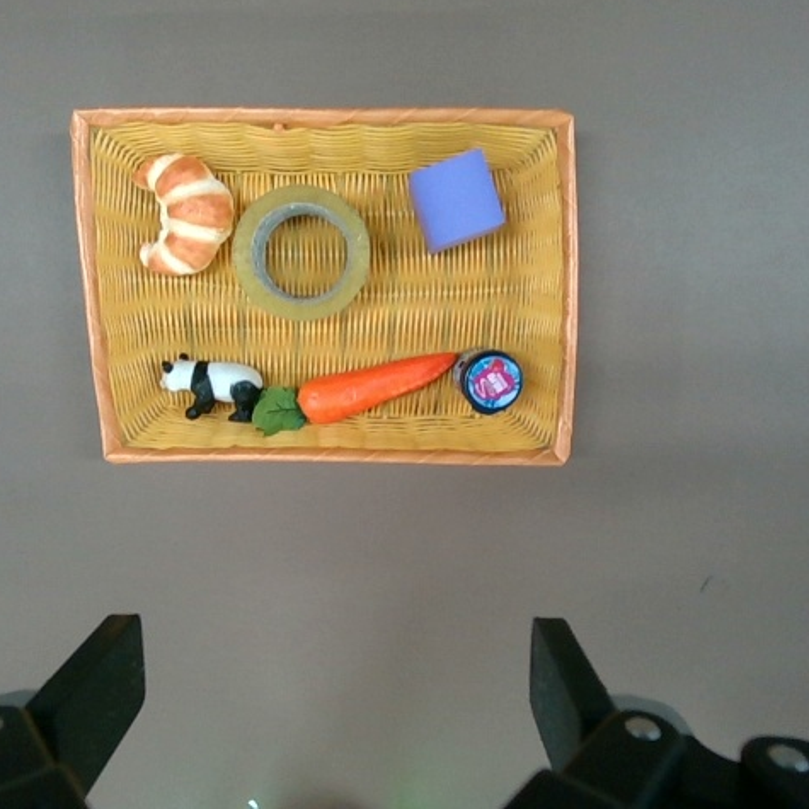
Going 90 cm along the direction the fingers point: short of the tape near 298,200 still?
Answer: no
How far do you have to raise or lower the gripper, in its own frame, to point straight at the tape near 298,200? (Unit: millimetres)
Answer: Go 198 mm up.
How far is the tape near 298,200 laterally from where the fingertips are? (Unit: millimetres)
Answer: 56 mm left or so.
